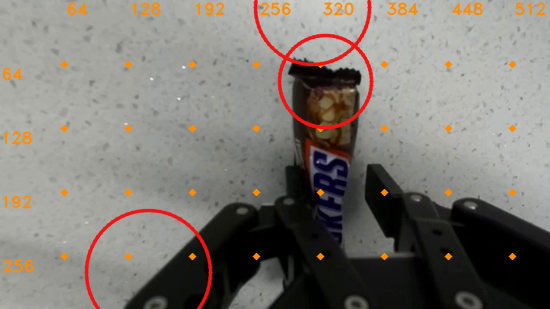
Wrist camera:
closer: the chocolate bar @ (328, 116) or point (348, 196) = the chocolate bar @ (328, 116)
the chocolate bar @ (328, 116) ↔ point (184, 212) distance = 93 millimeters
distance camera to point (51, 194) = 153 millimeters
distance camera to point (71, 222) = 159 millimeters
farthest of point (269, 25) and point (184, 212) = point (184, 212)
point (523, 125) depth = 188 millimeters
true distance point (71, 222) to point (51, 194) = 17 millimeters
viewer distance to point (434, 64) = 166 millimeters
